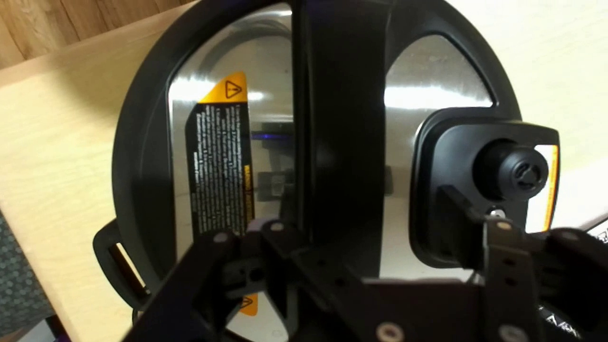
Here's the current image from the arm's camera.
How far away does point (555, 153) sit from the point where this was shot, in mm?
Somewhere near 197 millimeters.
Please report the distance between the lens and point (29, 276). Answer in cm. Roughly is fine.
80 centimeters.
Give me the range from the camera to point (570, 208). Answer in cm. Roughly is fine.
I'd say 51 centimeters.
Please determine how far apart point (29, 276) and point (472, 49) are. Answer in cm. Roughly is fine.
Around 99 centimeters.
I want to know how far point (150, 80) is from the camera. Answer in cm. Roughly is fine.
Around 18 centimeters.
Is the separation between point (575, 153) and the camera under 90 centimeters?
yes
